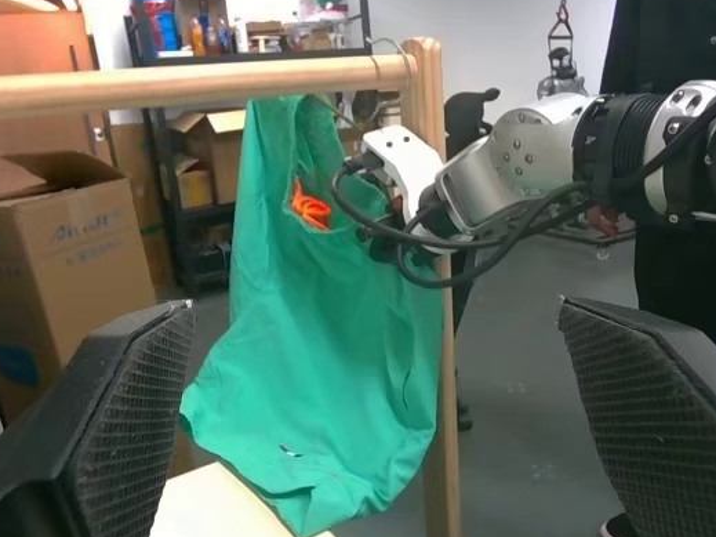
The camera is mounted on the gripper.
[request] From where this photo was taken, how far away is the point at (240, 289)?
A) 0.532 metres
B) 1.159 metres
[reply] A) 0.532 metres
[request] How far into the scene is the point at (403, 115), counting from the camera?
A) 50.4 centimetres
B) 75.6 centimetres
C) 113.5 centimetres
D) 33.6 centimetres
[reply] A) 50.4 centimetres
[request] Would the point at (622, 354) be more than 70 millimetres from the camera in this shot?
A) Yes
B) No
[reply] A) Yes
